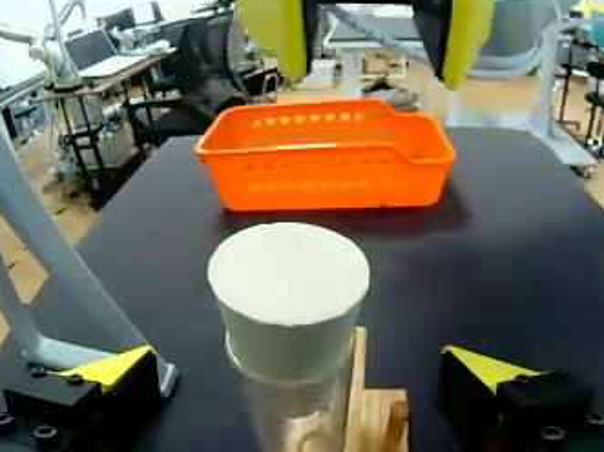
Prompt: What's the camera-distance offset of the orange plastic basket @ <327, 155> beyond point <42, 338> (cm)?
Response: 10.4 cm

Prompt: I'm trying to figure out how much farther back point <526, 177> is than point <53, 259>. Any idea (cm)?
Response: 28.2 cm

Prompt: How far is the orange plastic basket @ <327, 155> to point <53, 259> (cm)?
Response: 28.5 cm

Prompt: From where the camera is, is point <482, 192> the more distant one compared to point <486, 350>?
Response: yes

